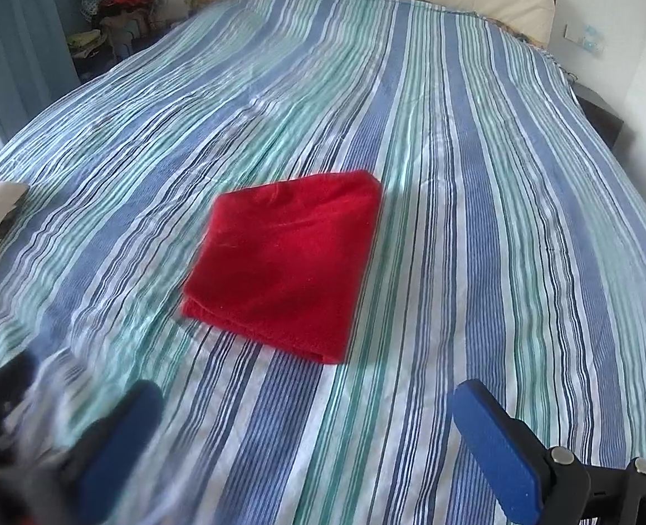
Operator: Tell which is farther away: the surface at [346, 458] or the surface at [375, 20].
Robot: That would be the surface at [375, 20].
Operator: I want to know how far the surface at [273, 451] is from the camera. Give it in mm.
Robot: Approximately 281 millimeters.
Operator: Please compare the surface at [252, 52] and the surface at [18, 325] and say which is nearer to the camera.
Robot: The surface at [18, 325] is the nearer one.
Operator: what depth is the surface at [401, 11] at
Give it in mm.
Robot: Looks like 1103 millimeters.
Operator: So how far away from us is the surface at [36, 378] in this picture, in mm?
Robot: Depth: 296 millimeters.
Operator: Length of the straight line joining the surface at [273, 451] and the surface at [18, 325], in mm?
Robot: That's roughly 406 millimeters.
